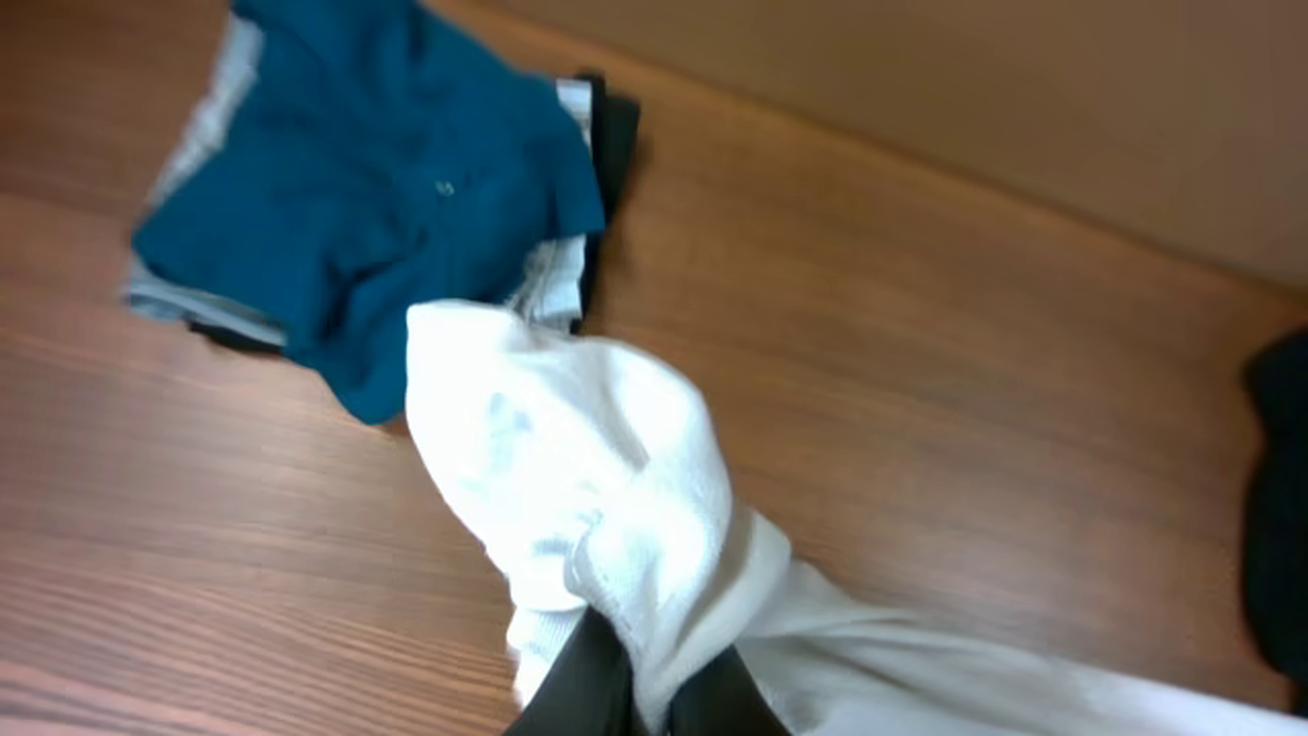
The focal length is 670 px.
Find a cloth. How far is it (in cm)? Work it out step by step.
Location: (1278, 366)
Opposite edges: (1275, 344), (1275, 667)
Span in pixels = 667 - 344 = 323 px
Actual span ~ 30.7 cm
Distance from the camera = focal length * actual span / span in pixels = 670 * 30.7 / 323 = 63.7 cm
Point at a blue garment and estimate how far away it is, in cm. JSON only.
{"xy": [397, 172], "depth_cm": 43.1}
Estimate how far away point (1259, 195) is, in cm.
57.0
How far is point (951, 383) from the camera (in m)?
0.580
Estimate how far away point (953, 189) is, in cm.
62.4
